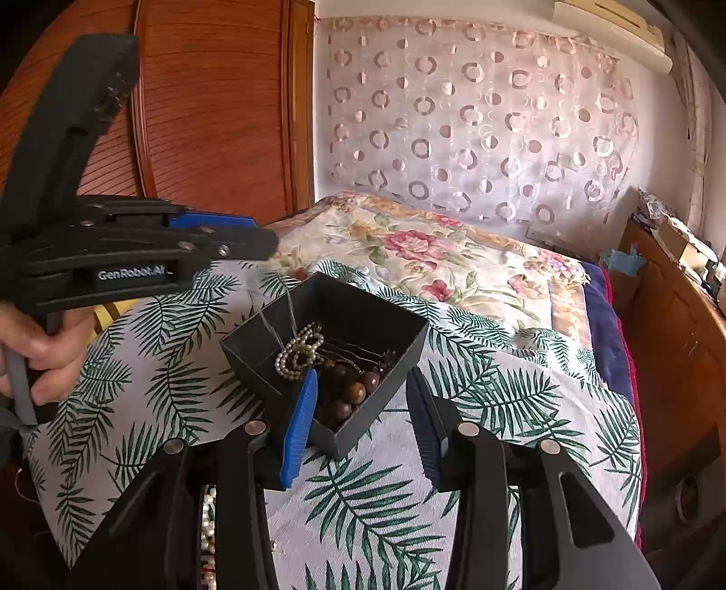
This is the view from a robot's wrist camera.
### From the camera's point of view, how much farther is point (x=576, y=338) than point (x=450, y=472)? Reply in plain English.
The depth offset of point (x=576, y=338) relative to point (x=450, y=472) is 60 cm.

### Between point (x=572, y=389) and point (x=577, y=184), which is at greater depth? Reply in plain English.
Of point (x=572, y=389) and point (x=577, y=184), the camera is farther from point (x=577, y=184).

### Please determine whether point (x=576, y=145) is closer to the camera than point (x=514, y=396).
no

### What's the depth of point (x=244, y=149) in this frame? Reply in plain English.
Measured from the camera, point (x=244, y=149) is 93 cm away.

